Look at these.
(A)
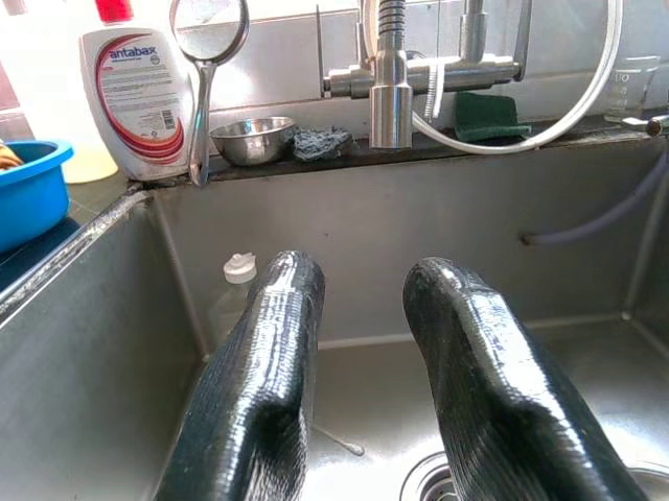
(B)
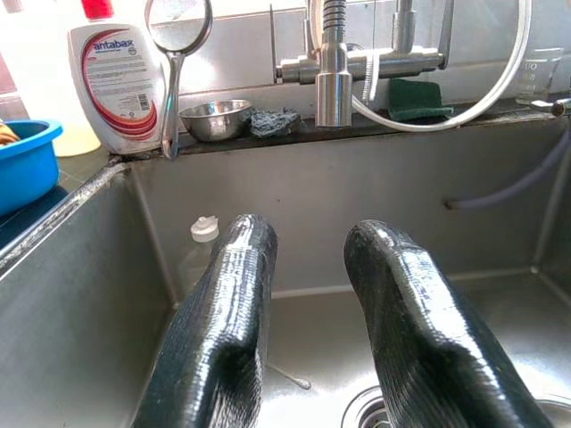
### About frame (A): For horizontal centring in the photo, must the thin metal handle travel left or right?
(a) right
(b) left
a

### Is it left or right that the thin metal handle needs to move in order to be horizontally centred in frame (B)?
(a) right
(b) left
a

